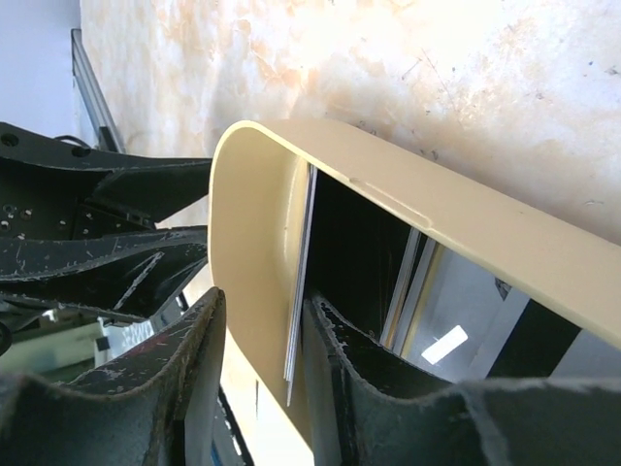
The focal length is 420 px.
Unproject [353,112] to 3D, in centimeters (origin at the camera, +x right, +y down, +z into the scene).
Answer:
(1.6, -4.6, 16.2)

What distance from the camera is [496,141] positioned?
11.9 cm

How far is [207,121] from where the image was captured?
0.270 meters

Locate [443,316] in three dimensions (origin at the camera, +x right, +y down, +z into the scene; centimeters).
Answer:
(4.4, 2.8, 14.4)

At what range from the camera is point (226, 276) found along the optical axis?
188mm

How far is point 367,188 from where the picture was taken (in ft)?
0.331

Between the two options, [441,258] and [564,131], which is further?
[441,258]

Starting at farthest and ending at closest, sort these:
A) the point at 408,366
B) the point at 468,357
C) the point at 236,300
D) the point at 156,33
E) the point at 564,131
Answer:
the point at 156,33, the point at 236,300, the point at 468,357, the point at 564,131, the point at 408,366

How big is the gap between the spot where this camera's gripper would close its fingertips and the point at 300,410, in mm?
48

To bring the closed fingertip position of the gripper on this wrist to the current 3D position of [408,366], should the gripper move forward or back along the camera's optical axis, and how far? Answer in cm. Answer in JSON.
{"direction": "back", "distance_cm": 6.7}

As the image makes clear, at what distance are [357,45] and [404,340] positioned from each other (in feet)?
0.361

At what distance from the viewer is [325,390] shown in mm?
81

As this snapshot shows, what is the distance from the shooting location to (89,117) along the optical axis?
1.931ft

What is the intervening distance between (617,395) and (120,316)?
0.228 metres

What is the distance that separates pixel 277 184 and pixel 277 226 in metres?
0.021

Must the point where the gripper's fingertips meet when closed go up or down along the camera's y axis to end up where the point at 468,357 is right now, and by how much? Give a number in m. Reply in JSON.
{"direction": "down", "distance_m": 0.019}

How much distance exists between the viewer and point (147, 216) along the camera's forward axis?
0.808ft

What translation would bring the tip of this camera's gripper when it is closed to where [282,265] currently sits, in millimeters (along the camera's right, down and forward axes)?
(4, -6, 52)

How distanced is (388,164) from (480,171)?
0.029 m

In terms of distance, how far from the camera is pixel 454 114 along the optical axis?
0.128 metres

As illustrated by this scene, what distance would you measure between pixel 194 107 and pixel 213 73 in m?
0.041

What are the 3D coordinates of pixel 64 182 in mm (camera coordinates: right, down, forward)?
(-130, -27, 211)

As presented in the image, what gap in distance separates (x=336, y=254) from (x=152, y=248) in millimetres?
94

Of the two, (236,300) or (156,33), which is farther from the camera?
(156,33)

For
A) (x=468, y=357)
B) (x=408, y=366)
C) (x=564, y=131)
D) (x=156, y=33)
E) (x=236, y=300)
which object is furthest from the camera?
(x=156, y=33)

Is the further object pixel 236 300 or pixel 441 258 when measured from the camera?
pixel 236 300

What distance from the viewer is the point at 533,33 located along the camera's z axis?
0.107m
